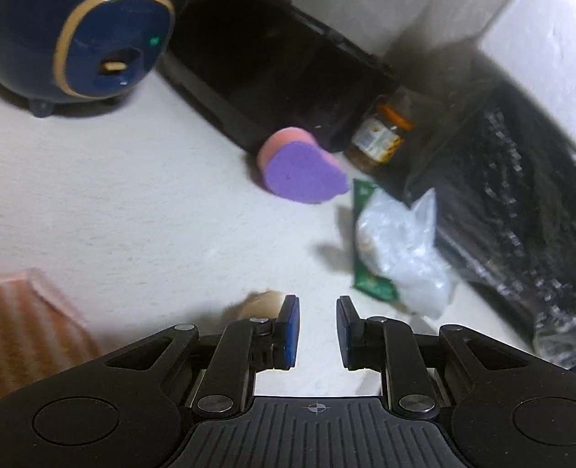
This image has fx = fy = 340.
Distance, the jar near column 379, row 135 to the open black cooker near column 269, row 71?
Roughly 25.4 cm.
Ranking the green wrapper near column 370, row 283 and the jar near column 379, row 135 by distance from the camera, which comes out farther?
The jar.
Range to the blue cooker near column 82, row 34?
Roughly 19.4 cm.
